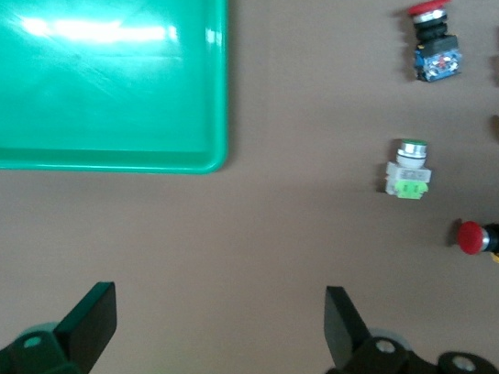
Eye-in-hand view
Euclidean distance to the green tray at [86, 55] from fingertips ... 34.0cm
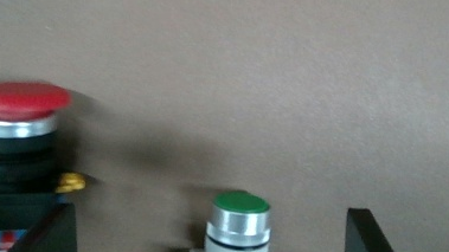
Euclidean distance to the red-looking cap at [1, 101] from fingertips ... 8.9cm
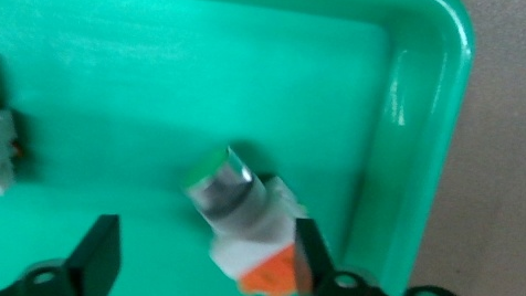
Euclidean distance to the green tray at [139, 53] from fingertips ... 8.7cm
